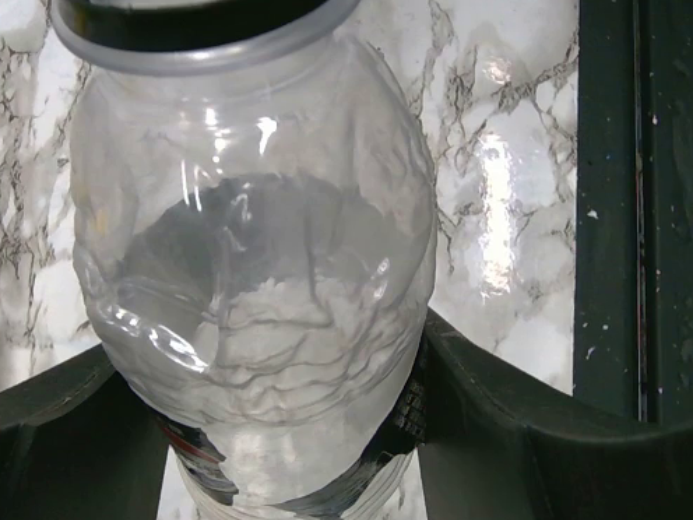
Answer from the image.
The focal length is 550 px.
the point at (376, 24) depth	30.3 centimeters
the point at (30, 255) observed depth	28.1 centimeters
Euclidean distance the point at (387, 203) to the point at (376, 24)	26.3 centimeters
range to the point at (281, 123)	6.5 centimeters
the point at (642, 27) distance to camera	30.6 centimeters
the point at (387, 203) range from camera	7.2 centimeters
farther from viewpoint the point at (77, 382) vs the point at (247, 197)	the point at (77, 382)
